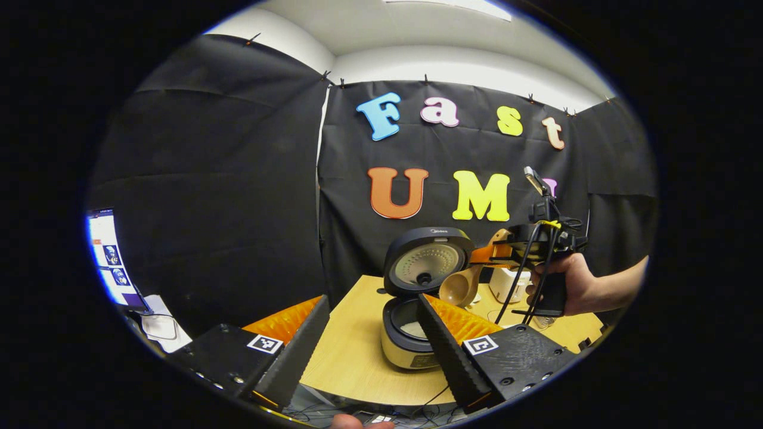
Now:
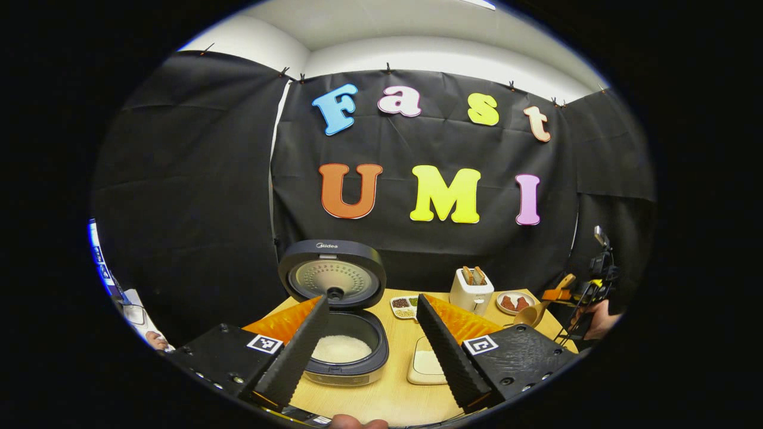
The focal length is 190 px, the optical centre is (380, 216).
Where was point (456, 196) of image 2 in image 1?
[491, 197]
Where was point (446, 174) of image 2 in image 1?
[482, 178]
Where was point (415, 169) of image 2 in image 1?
[456, 174]
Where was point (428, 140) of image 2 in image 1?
[466, 148]
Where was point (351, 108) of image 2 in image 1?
[396, 116]
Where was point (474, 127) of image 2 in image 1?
[503, 137]
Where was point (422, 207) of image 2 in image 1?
[463, 207]
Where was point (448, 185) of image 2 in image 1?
[484, 188]
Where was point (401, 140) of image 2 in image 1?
[443, 148]
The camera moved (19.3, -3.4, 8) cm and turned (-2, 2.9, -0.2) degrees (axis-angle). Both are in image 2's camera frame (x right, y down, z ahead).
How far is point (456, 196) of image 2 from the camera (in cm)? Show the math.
Match in image 1: (491, 197)
Lens distortion: too large to triangulate
Depth ≈ 83.4 cm
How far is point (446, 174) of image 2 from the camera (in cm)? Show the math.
Match in image 1: (482, 178)
Lens distortion: too large to triangulate
Depth ≈ 83.0 cm
